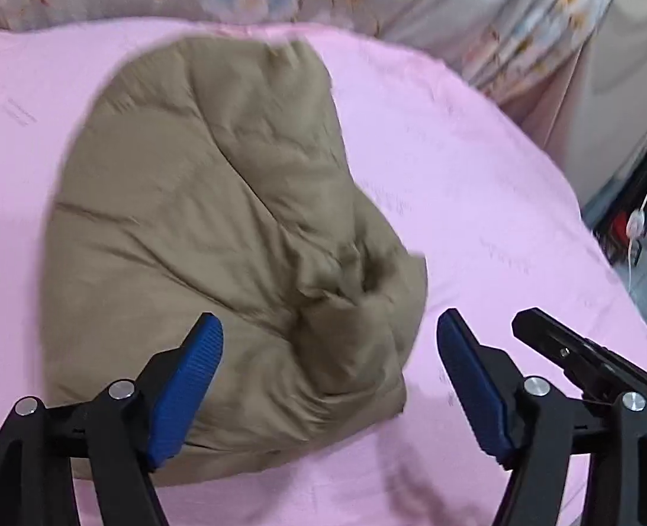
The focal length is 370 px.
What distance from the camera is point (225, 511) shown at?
0.206 meters

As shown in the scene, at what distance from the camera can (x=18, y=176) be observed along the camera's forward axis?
0.989 feet

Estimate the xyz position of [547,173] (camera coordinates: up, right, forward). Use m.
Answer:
(0.218, 0.595, 0.811)

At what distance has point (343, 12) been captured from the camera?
67.3cm

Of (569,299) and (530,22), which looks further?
(530,22)

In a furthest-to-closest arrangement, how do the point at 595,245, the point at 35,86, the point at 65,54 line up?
1. the point at 595,245
2. the point at 65,54
3. the point at 35,86

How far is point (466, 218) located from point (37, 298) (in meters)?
0.548

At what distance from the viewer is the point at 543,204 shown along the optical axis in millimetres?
663

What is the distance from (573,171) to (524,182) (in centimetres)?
48.8

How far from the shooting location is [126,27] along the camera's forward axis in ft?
1.641

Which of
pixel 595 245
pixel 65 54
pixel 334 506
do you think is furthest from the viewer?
pixel 595 245

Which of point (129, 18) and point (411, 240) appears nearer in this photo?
point (411, 240)

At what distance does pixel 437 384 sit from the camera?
1.079 ft

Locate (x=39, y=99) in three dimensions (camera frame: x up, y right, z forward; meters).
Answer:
(0.223, -0.423, 0.374)

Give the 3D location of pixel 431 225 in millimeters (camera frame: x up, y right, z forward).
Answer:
(49, 147, 480)

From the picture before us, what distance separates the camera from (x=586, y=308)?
1.588 ft

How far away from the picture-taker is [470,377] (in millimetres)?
86

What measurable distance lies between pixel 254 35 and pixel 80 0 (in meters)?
0.385

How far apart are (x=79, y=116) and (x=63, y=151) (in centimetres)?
7.6

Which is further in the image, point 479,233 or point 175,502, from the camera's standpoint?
point 479,233

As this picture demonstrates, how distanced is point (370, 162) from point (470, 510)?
0.464 metres

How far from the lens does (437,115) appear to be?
728mm

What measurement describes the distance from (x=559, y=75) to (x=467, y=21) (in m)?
0.329
